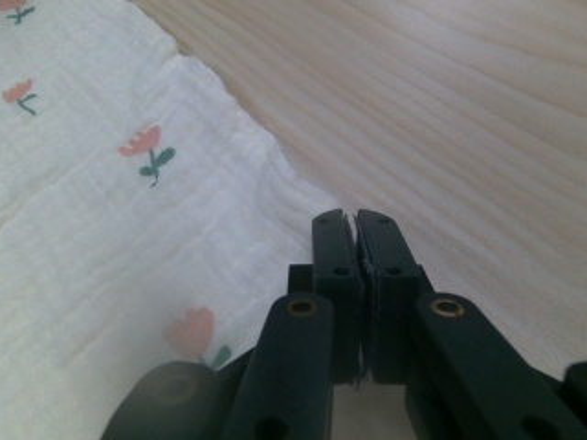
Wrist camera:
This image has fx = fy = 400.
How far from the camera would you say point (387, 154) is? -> The depth is 12.8 cm.
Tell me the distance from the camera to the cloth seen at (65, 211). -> It's roughly 14.6 cm from the lens.
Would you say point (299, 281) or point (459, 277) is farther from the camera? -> Point (459, 277) lies farther out.
